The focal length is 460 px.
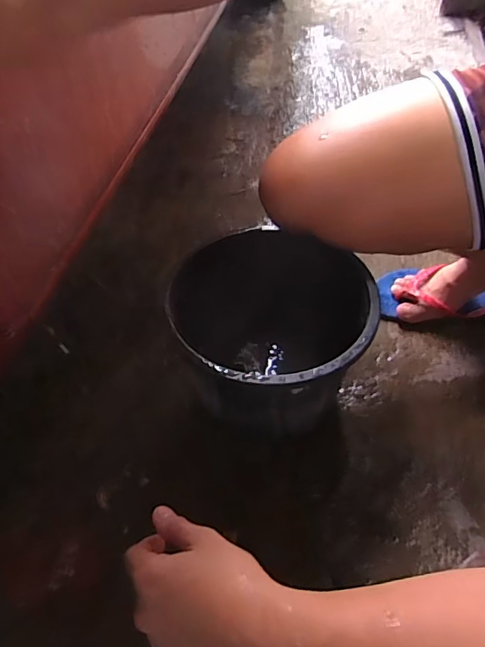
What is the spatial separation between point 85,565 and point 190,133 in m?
1.048

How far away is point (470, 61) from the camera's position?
55.99 inches

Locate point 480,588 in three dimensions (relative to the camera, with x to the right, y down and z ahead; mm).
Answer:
(154, 172, 298)

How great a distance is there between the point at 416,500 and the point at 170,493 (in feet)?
1.109

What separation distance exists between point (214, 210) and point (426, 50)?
3.131ft

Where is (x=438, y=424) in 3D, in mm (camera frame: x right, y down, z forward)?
(294, 151, 686)

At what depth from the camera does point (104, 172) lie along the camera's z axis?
550mm

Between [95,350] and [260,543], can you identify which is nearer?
[260,543]

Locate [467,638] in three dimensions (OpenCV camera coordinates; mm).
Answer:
(131, 184, 268)

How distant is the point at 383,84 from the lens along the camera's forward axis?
1.363m

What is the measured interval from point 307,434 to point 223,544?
13.38 inches

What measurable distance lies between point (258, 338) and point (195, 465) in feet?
0.690

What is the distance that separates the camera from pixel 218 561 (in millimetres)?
349

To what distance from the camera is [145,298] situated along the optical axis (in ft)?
2.864

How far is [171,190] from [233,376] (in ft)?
2.458

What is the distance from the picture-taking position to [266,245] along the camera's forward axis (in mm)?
669

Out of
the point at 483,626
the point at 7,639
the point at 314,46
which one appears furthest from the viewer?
the point at 314,46

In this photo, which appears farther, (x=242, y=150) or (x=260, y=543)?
(x=242, y=150)

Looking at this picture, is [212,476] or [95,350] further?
[95,350]

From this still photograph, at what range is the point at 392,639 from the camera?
276mm

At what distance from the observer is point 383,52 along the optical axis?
1480 millimetres

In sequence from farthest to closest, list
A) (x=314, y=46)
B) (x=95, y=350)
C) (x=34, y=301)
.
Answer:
(x=314, y=46)
(x=95, y=350)
(x=34, y=301)

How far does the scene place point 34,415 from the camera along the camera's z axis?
679mm
